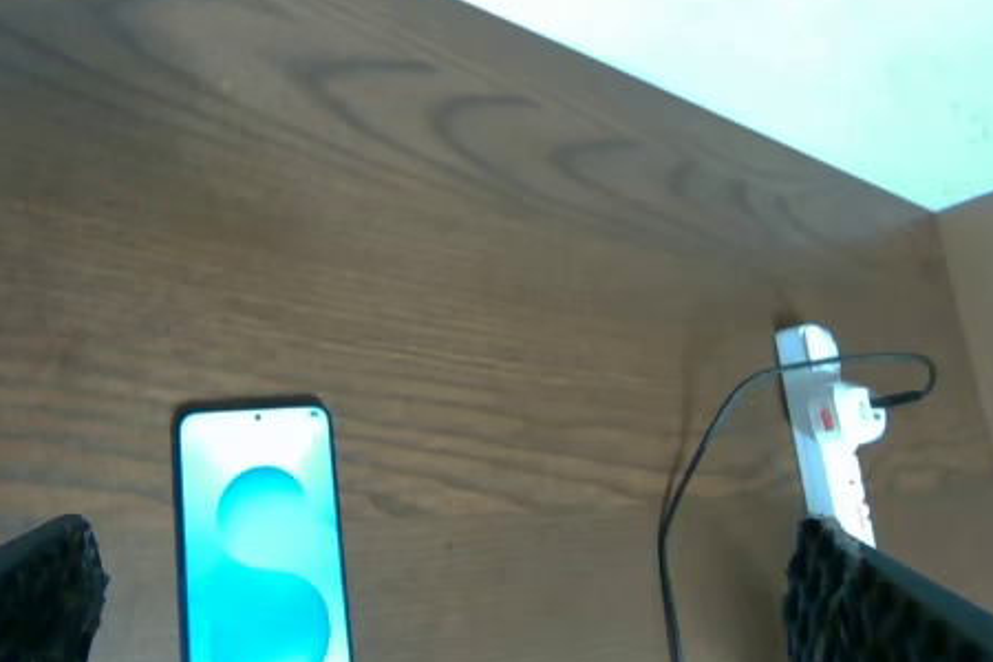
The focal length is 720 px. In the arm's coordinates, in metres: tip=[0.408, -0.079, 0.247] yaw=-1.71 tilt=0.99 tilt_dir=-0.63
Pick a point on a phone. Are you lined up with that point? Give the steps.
Phone: at (263, 599)
Going straight down, the gripper lands at: (89, 580)
Gap right in the picture ≈ 0.071 m
Gap up in the picture ≈ -0.006 m
Picture right, in the arm's axes = (cos(yaw), sin(yaw)) = (cos(-1.71), sin(-1.71)) = (-0.139, -0.990)
Picture up, in the arm's axes = (-sin(yaw), cos(yaw)) = (0.990, -0.139)
Move = gap right × picture right + gap up × picture up = 0.071 × (-0.139, -0.990) + (-0.006) × (0.990, -0.139) = (-0.016, -0.069) m
Goal = tip + move = (0.408, -0.079) + (-0.016, -0.069) = (0.392, -0.148) m
Length of the move = √((-0.016)² + (-0.069)²) = 0.071 m
Lined up (within 0.02 m)? 0.071 ≥ 0.02, so no
